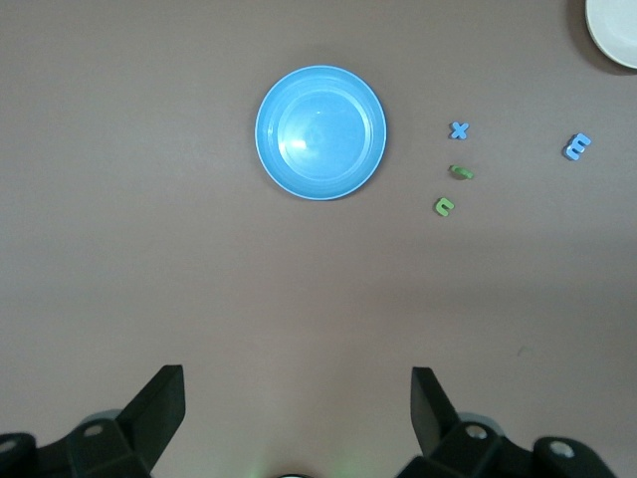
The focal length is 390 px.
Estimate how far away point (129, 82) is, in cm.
60.6
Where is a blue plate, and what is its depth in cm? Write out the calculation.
Location: (319, 133)
Opposite edges: (320, 66), (320, 199)
Size in pixels = 199 − 66 = 133 px
Real size ≈ 19.8 cm
Depth = focal length × real size ÷ size in pixels = 390 × 19.8 ÷ 133 = 58.1 cm
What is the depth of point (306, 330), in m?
0.656
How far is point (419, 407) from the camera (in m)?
0.138
